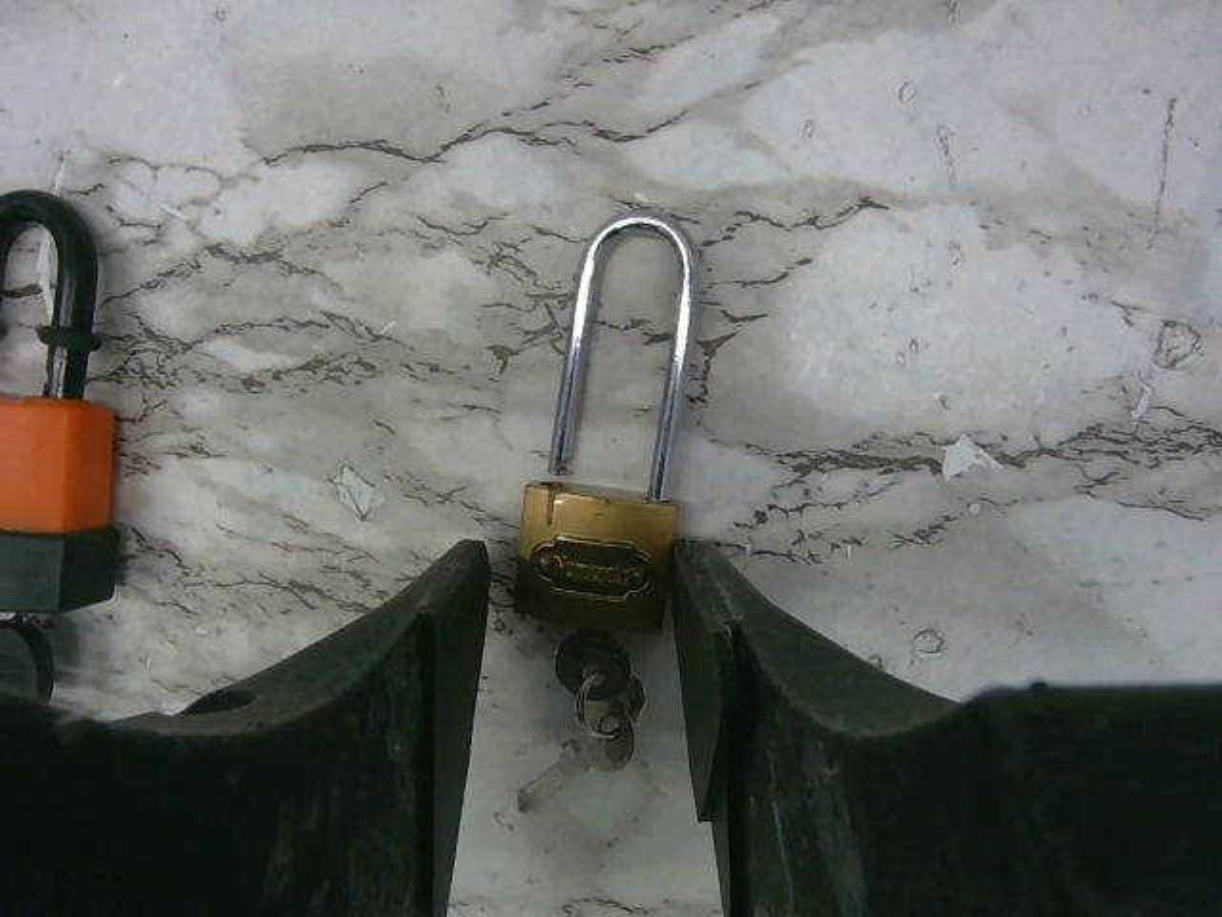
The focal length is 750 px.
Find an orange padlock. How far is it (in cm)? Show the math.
Pixel: (58, 438)
Edges: (59, 199), (59, 610)
Apparent span = 610 - 199 = 411 px
True span ~ 8.3 cm
Distance = focal length * true span / apparent span = 750 * 8.3 / 411 = 15.1 cm
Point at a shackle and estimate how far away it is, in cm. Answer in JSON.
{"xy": [642, 220], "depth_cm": 14.5}
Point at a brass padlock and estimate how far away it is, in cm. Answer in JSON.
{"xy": [596, 545], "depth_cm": 14.7}
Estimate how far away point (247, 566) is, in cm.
16.3
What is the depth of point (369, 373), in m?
0.15
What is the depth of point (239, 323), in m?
0.16
